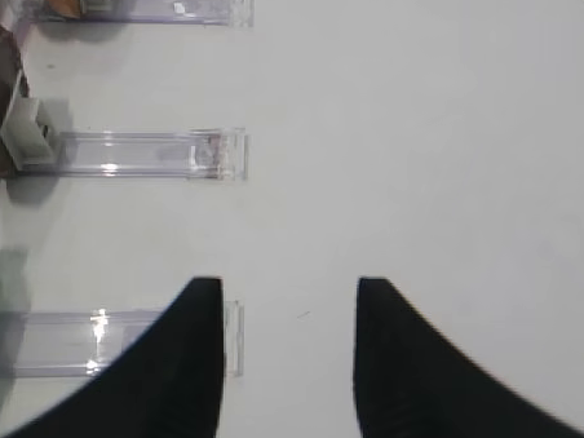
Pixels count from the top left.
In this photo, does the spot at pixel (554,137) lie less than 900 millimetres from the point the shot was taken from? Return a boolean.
true

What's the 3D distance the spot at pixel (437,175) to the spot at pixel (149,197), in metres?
They're about 0.176 metres apart.

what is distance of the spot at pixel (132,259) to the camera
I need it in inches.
It's 13.4 inches away.

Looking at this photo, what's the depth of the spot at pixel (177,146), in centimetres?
Approximately 39.0 centimetres.

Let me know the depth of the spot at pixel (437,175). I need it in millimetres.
Depth: 393 millimetres.

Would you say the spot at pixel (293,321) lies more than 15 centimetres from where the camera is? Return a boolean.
true

